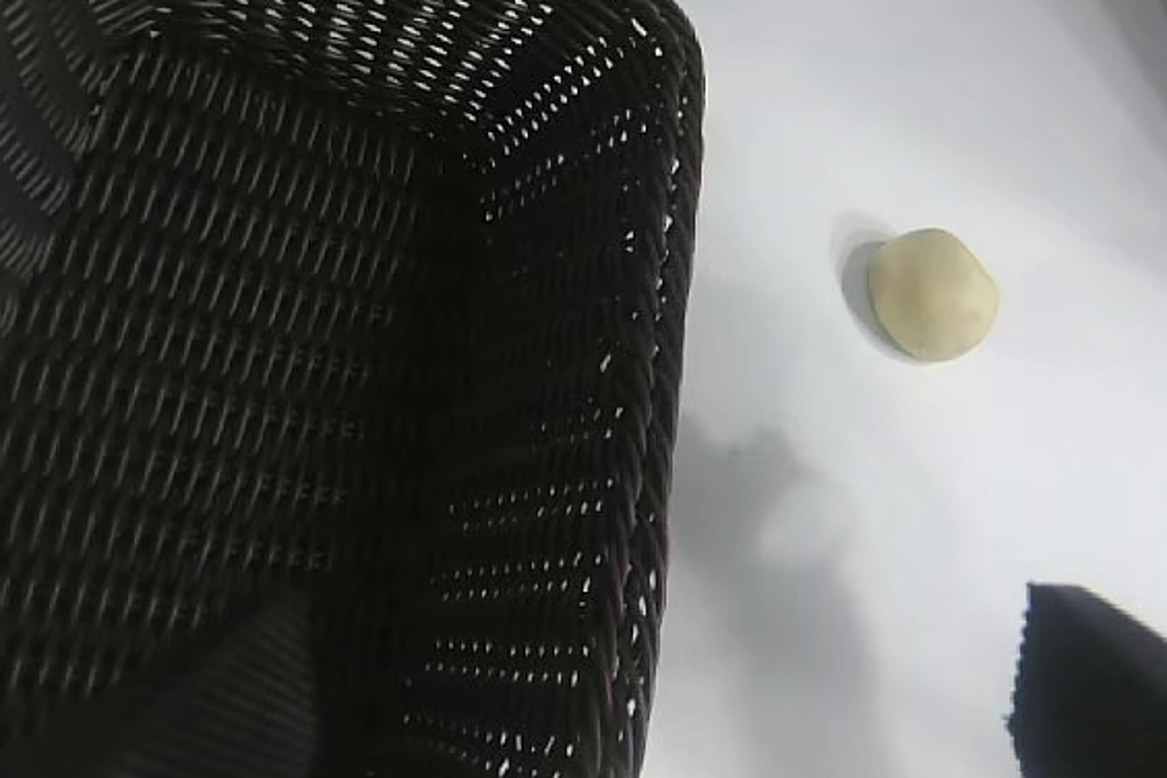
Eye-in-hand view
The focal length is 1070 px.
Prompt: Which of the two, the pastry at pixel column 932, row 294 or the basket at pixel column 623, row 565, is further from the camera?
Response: pastry

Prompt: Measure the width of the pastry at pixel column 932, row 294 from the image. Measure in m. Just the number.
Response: 0.078

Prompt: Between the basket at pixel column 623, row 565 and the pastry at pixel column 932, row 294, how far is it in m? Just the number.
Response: 0.366

